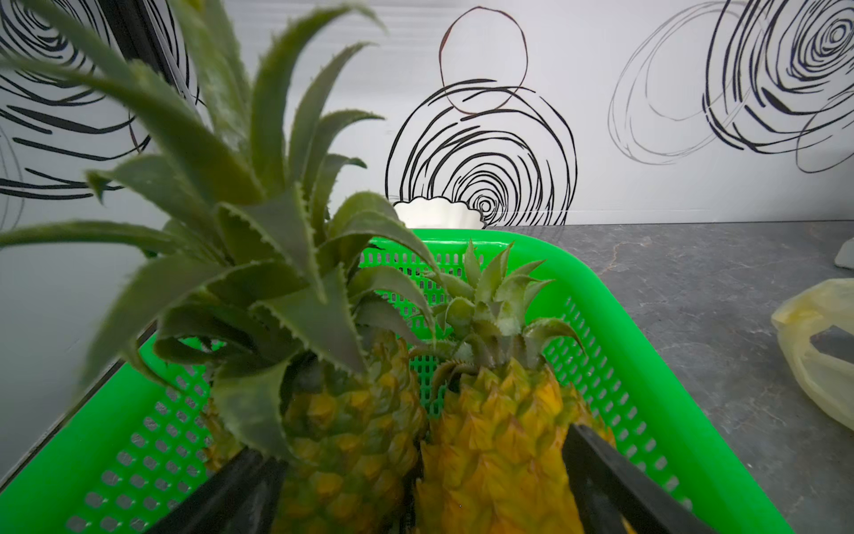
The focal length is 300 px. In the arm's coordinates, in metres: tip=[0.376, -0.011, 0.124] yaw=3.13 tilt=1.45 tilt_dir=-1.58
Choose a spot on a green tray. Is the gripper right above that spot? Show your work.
Green tray: at (120, 466)
Spot straight below the gripper: (422, 497)
Error right in the image: about -0.126 m
Error up in the image: about 0.009 m
Image right, in the arm's axes = (cos(yaw), sin(yaw)) = (cos(3.13), sin(3.13)) = (-1.000, 0.012)
Image up, in the arm's axes = (-sin(yaw), cos(yaw)) = (-0.012, -1.000)
Move = error right * image right + error up * image up = -0.126 * (-1.000, 0.012) + 0.009 * (-0.012, -1.000) = (0.126, -0.011) m
Goal = tip + move = (0.376, -0.011) + (0.126, -0.011) = (0.502, -0.022) m
Length of the move = sqrt(0.126^2 + (-0.011)^2) = 0.126 m
Lined up (within 0.02 m)? 0.126 >= 0.02, so no
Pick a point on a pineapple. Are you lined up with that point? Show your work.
Pineapple: at (493, 484)
Spot straight below the gripper: (422, 497)
Error right in the image: about 0.024 m
Error up in the image: about -0.003 m
Image right, in the arm's axes = (cos(yaw), sin(yaw)) = (cos(3.13), sin(3.13)) = (-1.000, 0.012)
Image up, in the arm's axes = (-sin(yaw), cos(yaw)) = (-0.012, -1.000)
Move = error right * image right + error up * image up = 0.024 * (-1.000, 0.012) + (-0.003) * (-0.012, -1.000) = (-0.024, 0.003) m
Goal = tip + move = (0.376, -0.011) + (-0.024, 0.003) = (0.352, -0.008) m
Length of the move = sqrt((-0.024)^2 + 0.003^2) = 0.024 m
Lined up (within 0.02 m)? 0.024 >= 0.02, so no
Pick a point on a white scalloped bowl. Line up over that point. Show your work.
White scalloped bowl: at (434, 212)
Spot straight below the gripper: (422, 497)
Error right in the image: about 0.016 m
Error up in the image: about 0.367 m
Image right, in the arm's axes = (cos(yaw), sin(yaw)) = (cos(3.13), sin(3.13)) = (-1.000, 0.012)
Image up, in the arm's axes = (-sin(yaw), cos(yaw)) = (-0.012, -1.000)
Move = error right * image right + error up * image up = 0.016 * (-1.000, 0.012) + 0.367 * (-0.012, -1.000) = (-0.020, -0.367) m
Goal = tip + move = (0.376, -0.011) + (-0.020, -0.367) = (0.356, -0.378) m
Length of the move = sqrt((-0.020)^2 + (-0.367)^2) = 0.368 m
Lined up to begin with (within 0.02 m)? 0.368 >= 0.02, so no
